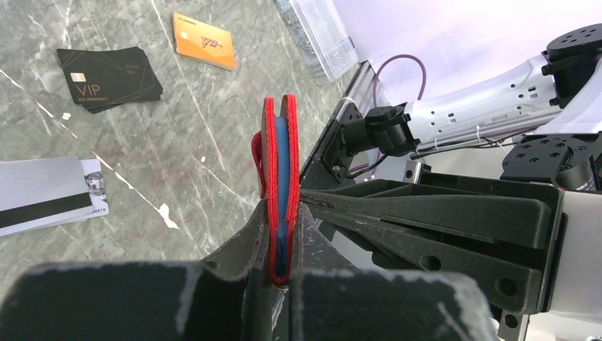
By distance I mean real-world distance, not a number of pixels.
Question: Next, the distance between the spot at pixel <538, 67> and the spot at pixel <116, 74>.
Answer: about 512 mm

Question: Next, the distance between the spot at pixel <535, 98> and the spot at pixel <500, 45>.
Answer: about 321 mm

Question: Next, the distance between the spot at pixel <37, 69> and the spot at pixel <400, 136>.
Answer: about 480 mm

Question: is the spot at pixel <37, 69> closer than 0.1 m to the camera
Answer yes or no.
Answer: no

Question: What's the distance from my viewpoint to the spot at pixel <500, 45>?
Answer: about 658 mm

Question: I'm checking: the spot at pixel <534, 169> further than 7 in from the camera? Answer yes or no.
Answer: yes

